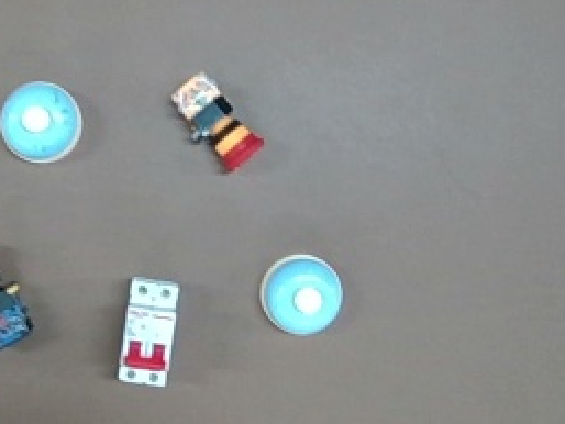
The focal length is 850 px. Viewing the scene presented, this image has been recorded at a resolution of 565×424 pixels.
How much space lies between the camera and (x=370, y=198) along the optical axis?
706 mm

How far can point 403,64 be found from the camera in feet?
2.319

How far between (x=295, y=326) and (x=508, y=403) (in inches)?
7.66

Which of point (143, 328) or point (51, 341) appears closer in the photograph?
point (143, 328)

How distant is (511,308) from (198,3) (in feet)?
1.170

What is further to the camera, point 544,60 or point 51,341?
point 544,60

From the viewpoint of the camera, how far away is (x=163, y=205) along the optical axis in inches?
26.89

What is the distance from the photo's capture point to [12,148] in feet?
2.107

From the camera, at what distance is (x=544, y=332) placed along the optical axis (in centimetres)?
72.9

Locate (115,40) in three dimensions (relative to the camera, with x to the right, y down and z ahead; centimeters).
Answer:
(-13.6, -13.9, 67.3)

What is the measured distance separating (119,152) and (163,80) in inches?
2.71

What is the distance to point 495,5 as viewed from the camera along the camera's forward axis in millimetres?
716

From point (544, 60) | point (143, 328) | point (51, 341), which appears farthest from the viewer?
point (544, 60)

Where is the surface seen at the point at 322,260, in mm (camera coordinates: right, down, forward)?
(30, 39, 702)

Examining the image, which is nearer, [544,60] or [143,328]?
[143,328]

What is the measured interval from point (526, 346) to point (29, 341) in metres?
0.404

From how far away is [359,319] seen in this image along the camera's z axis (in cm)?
70.8

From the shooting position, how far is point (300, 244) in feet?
2.294

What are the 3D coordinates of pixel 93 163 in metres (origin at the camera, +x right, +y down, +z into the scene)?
(-0.153, -0.039, 0.674)

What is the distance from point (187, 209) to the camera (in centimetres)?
68.6

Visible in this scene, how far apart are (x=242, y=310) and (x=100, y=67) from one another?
0.229 meters

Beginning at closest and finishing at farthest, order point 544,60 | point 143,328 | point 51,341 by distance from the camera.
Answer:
point 143,328 → point 51,341 → point 544,60

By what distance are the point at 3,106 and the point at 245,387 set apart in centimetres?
29.9
